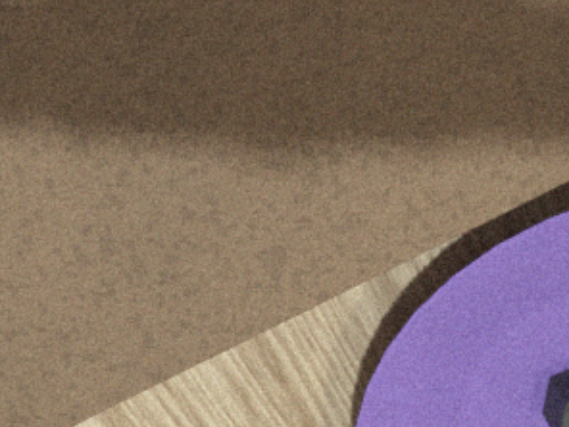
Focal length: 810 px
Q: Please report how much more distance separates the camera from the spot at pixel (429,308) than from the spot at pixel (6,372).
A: 8.2 centimeters
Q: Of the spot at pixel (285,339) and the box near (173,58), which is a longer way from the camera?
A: the spot at pixel (285,339)
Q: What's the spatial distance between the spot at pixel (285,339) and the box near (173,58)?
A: 16.9 centimeters
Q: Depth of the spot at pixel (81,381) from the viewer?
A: 22.0 centimeters
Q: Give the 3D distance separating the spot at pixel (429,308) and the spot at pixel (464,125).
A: 11.6 centimeters
